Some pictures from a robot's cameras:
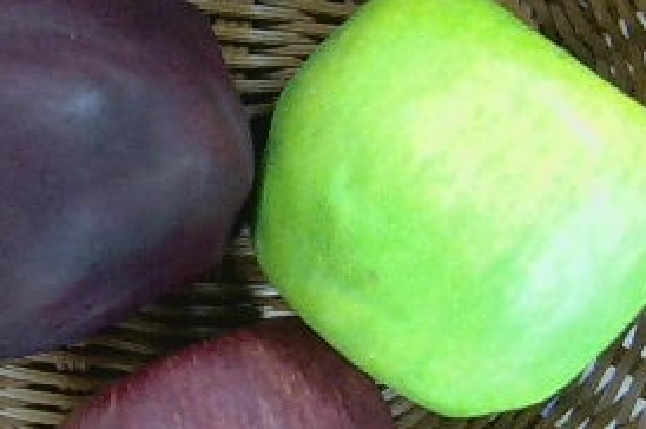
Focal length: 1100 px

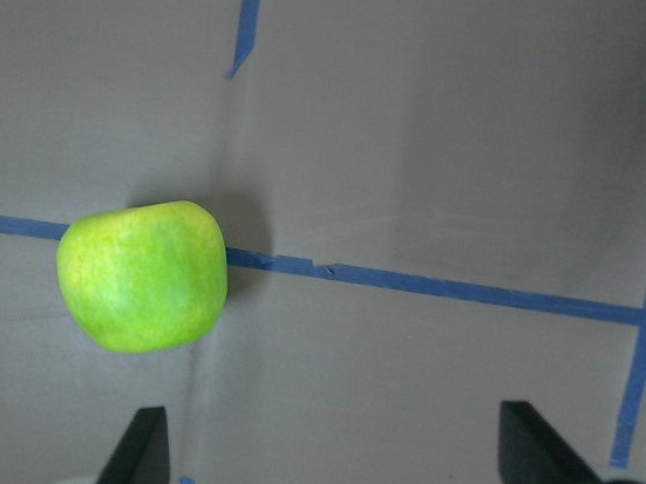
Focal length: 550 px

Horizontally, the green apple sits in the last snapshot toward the left.
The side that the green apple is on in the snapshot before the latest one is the right.
